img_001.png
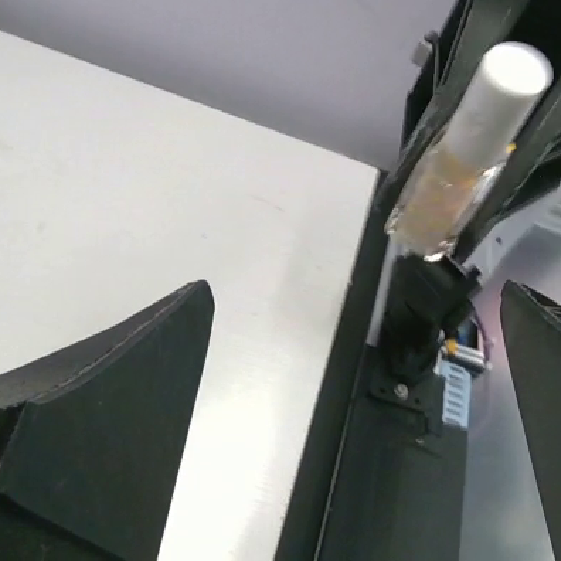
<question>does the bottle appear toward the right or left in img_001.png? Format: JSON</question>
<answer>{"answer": "right"}</answer>
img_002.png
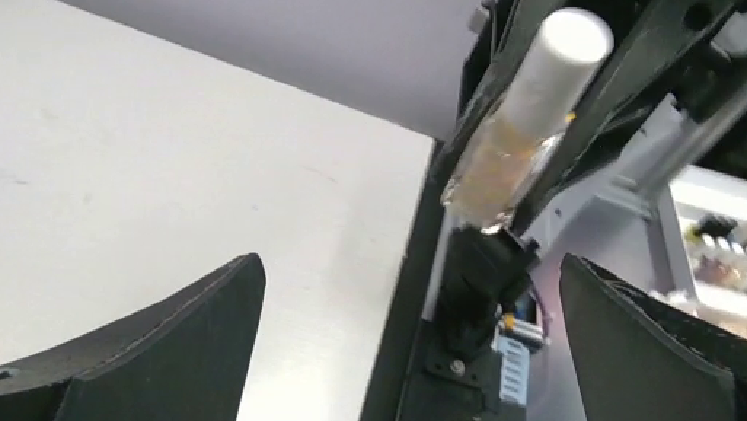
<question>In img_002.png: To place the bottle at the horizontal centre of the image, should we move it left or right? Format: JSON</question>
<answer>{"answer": "left"}</answer>
